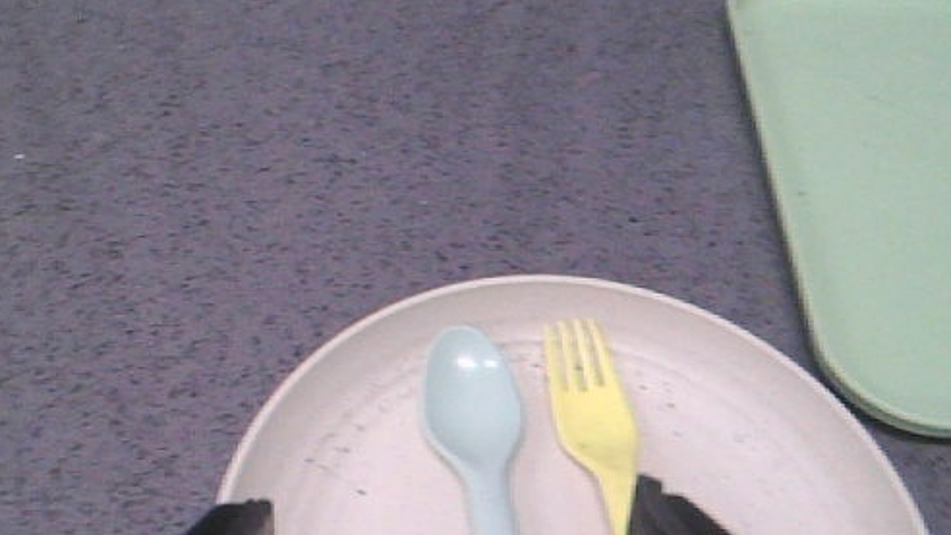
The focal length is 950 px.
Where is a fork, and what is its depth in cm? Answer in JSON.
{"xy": [594, 423], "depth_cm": 31.1}
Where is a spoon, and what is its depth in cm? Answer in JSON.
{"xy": [470, 404], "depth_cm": 31.0}
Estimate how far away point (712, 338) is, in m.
0.315
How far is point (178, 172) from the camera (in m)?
0.390
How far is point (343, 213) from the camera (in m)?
0.378
